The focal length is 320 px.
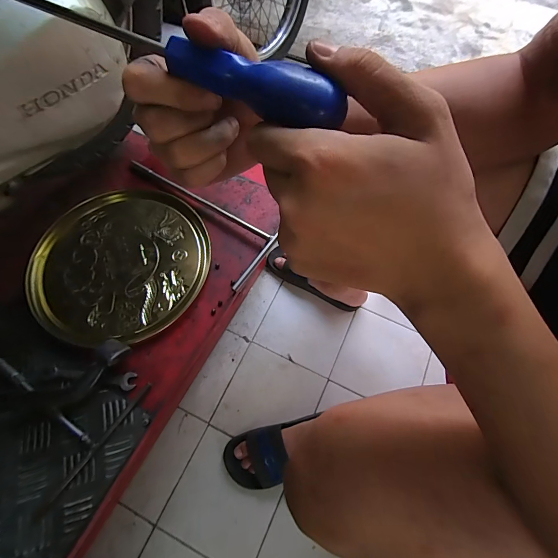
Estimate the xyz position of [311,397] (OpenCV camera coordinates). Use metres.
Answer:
(0.073, 0.266, 0.727)

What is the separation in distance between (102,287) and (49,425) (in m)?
0.187

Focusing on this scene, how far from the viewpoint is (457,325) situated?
0.156 meters

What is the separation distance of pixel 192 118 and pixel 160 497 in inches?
28.98

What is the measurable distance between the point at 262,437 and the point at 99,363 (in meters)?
0.388

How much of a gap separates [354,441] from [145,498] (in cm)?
64.0

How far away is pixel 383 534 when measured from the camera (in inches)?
7.32

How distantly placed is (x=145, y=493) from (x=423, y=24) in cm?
195.9

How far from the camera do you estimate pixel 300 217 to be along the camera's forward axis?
13.8 cm

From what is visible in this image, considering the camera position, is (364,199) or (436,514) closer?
(364,199)

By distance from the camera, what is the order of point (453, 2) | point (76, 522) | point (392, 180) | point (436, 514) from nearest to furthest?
1. point (392, 180)
2. point (436, 514)
3. point (76, 522)
4. point (453, 2)

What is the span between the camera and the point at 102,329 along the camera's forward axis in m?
0.451

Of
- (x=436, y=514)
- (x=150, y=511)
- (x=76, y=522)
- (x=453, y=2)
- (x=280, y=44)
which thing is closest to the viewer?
(x=436, y=514)

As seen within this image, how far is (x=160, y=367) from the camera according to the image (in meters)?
0.430

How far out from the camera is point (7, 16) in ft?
0.753

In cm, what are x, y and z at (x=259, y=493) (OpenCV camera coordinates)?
(-3.8, 42.9, 64.6)

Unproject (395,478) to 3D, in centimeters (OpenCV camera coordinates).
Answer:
(7.0, 12.0, 19.5)

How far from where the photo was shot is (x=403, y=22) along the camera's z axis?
1422mm

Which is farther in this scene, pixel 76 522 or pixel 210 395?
pixel 210 395

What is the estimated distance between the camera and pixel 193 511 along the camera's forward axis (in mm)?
642

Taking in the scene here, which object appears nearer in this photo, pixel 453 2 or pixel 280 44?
pixel 280 44

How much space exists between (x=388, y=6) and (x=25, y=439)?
1981 mm

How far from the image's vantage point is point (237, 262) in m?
0.499
